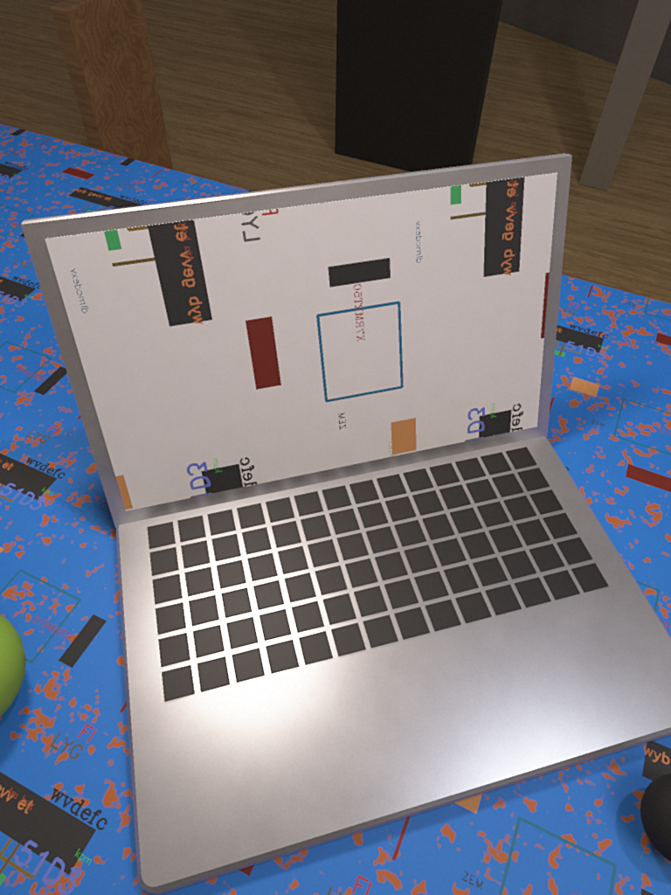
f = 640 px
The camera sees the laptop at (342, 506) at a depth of 16.4in.
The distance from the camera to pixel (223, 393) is 15.0in.
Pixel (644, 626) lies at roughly 14.5in from the camera.
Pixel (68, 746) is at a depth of 13.1in.
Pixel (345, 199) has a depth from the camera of 13.7in.
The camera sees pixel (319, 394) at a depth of 15.6in.
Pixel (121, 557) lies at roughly 15.4in from the camera.
